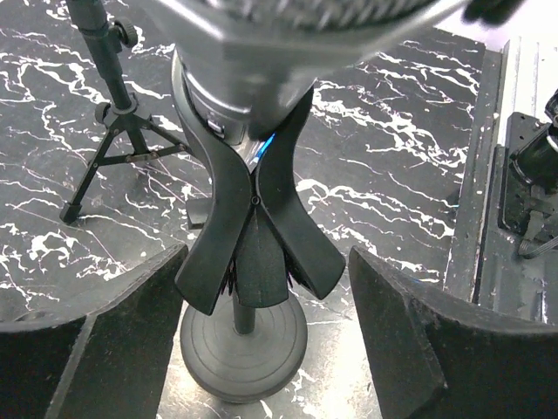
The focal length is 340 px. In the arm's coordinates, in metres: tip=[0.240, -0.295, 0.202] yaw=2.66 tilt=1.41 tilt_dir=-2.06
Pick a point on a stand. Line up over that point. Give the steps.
Stand: at (242, 349)
Going straight down, the gripper lands at: (253, 335)
Gap right in the picture: about -0.008 m
Gap up in the picture: about -0.011 m
Picture right, in the arm's axes = (cos(yaw), sin(yaw)) = (cos(2.66), sin(2.66)) = (-0.886, 0.463)
Picture up, in the arm's axes = (-sin(yaw), cos(yaw)) = (-0.463, -0.886)
Move = gap right * picture right + gap up * picture up = -0.008 * (-0.886, 0.463) + (-0.011) * (-0.463, -0.886) = (0.012, 0.006) m
Goal = tip + move = (0.240, -0.295) + (0.012, 0.006) = (0.252, -0.289) m
Distance to move = sqrt(0.012^2 + 0.006^2) = 0.013 m
Lined up before moving (within 0.02 m)? 0.013 < 0.02, so yes
